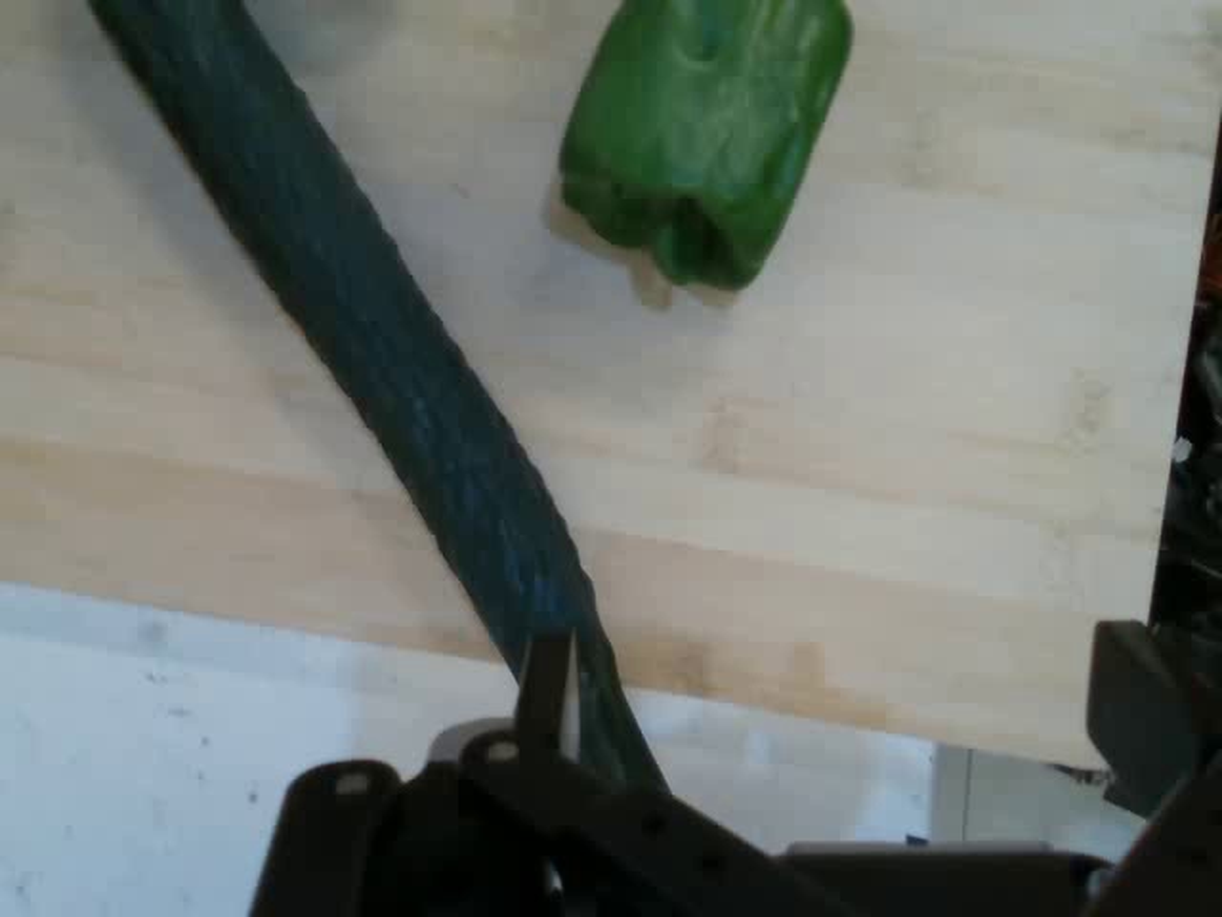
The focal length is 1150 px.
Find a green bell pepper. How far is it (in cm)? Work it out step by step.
Pixel: (711, 125)
Opposite edges: (586, 76), (808, 160)
Size in the image = sqrt((808 - 586)^2 + (160 - 76)^2) = 237 px
True size ≈ 6.5 cm
Distance from the camera = focal length * true size / size in the image = 1150 * 6.5 / 237 = 31.5 cm
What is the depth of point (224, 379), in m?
0.370
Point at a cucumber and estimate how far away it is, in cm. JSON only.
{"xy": [384, 365], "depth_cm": 33.9}
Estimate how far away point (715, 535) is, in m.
0.366
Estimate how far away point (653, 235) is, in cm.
34.5
